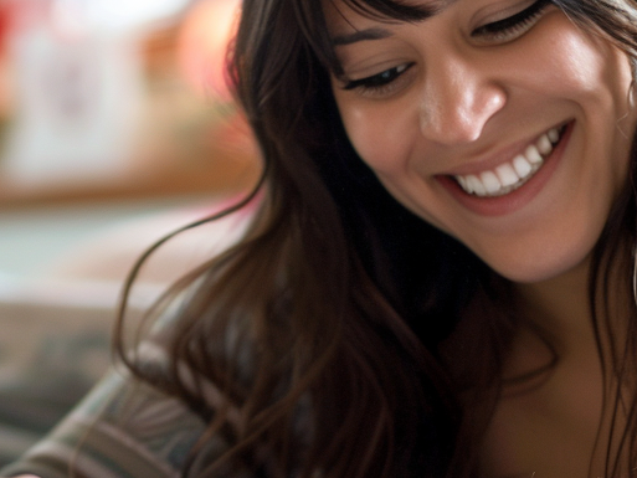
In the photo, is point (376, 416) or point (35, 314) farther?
point (35, 314)

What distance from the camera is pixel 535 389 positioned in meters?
1.01

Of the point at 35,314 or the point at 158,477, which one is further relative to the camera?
the point at 35,314

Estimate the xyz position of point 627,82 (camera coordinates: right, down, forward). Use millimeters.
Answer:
(183, -93, 886)

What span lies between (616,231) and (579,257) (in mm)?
41

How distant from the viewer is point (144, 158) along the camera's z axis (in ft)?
7.60

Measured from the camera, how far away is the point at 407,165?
926 mm

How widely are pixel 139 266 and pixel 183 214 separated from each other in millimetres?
572

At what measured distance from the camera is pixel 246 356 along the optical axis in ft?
3.42

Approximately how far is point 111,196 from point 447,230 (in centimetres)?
135

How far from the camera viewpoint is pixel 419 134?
90cm

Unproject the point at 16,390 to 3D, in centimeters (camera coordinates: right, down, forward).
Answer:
(-26, 13, 127)

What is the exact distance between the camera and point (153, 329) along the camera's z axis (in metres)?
1.07

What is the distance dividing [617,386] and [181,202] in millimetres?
1235

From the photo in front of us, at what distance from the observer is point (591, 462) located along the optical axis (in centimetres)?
94

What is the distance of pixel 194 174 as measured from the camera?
213 cm

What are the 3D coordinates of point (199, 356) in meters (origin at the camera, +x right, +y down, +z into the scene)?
(-0.08, 0.08, 1.02)

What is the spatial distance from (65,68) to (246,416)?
1563mm

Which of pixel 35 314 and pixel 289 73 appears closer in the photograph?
pixel 289 73

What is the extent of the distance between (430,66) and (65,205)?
1.56m

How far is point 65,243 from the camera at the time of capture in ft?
7.71
